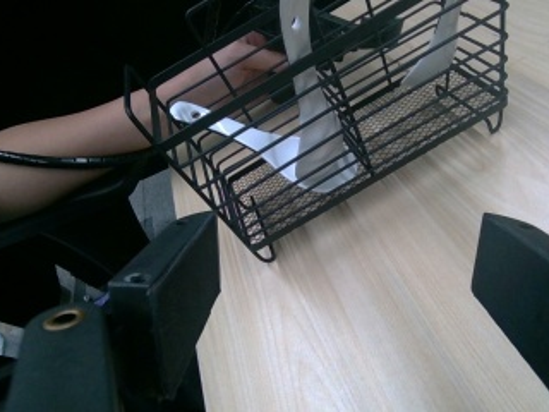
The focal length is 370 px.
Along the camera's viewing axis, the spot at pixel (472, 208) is 9.2 inches out.
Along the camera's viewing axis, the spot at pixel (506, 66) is 11.6 inches out.
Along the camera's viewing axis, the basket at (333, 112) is 8.4 inches out.
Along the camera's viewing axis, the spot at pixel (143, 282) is 2.7 inches out.
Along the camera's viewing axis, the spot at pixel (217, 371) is 9.8 inches out.
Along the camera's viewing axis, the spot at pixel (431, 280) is 8.6 inches out.
